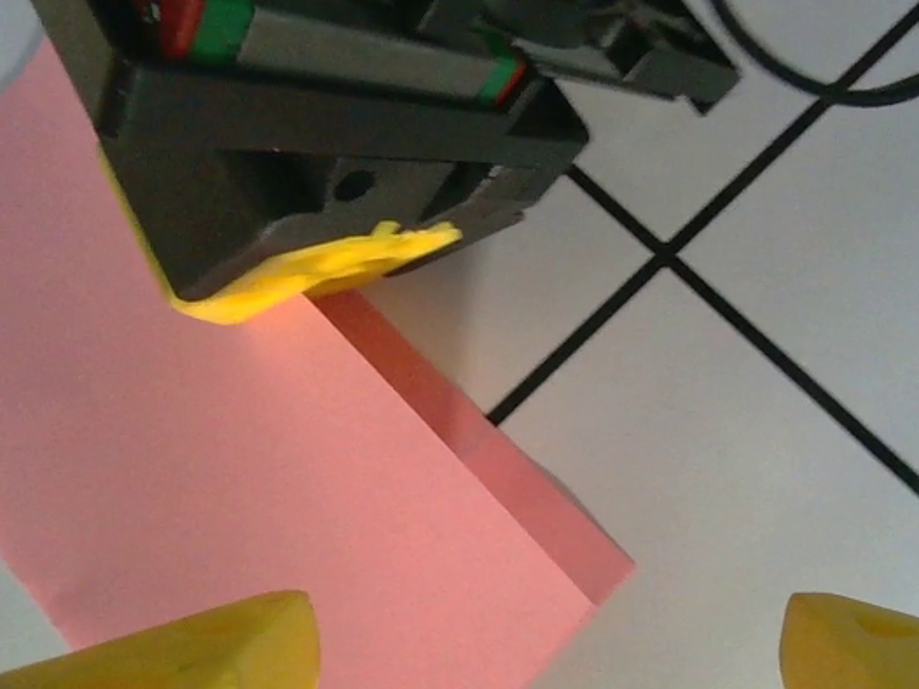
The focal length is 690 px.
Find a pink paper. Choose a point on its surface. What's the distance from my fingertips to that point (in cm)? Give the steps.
Where the fingertips would meet: pixel (547, 626), depth ≈ 9.4 cm
Pink paper: pixel (180, 466), depth ≈ 15.5 cm
Ahead = object depth - fingertip depth = 15.5 - 9.4 = 6.1 cm
Right of the fingertips ≈ -8.2 cm
Down from the fingertips ≈ -1.4 cm
Total distance = sqrt(ahead^2 + right^2 + down^2) = sqrt(6.1^2 + (-8.2)^2 + (-1.4)^2) = 10.3 cm
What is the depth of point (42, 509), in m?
0.155
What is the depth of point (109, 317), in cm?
16.4
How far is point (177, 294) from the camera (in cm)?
11.1
